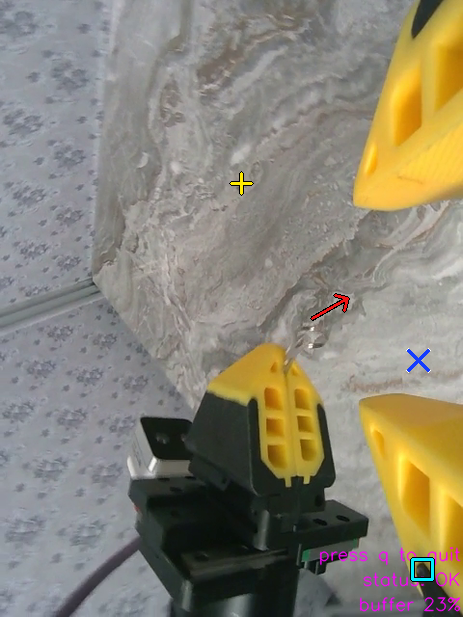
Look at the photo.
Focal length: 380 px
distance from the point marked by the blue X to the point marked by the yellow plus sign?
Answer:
About 24.2 cm, straight-line.
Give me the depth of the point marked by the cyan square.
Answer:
Roughly 6.3 cm from the viewpoint.
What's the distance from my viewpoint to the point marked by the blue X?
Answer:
The point marked by the blue X sits about 32.2 cm away.
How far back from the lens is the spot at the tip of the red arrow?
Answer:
It's roughly 35.1 cm from the lens.
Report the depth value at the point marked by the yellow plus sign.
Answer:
Around 39.3 cm.
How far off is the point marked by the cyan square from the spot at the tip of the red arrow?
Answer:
Roughly 30.2 cm.
